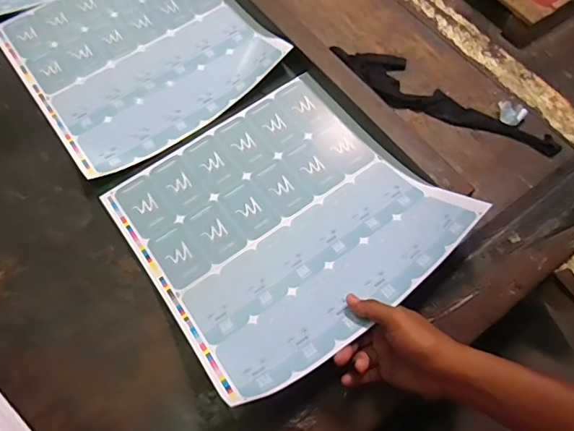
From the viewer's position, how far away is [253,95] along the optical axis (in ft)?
2.44

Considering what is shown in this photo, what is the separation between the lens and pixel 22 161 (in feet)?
2.36

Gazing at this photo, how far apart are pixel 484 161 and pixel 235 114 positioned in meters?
0.38

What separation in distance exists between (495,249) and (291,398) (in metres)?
0.31

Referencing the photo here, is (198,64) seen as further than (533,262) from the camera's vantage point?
Yes

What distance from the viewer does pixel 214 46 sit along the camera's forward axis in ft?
2.58

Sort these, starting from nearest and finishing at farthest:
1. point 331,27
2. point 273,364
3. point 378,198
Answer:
1. point 273,364
2. point 378,198
3. point 331,27

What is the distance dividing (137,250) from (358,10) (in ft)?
1.75

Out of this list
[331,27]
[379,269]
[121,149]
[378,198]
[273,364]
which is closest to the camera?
[273,364]

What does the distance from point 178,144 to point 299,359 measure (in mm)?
379

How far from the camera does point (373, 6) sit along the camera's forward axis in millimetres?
803

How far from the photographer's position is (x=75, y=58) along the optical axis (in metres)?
0.80

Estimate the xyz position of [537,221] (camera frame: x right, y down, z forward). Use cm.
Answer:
(32.6, 0.8, 58.8)

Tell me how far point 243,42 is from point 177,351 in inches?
19.37

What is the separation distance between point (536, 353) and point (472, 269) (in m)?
0.18

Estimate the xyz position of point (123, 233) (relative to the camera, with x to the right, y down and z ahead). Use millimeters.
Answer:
(-221, 24, 657)

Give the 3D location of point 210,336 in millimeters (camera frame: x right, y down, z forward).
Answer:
(-87, 138, 547)

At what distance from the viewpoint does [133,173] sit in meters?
0.70

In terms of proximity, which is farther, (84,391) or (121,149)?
(121,149)

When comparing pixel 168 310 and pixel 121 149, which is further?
pixel 121 149

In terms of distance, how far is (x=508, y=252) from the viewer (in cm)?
58.0

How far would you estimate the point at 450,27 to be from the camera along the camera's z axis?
78.2 cm

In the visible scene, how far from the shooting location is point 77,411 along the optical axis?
56.6cm
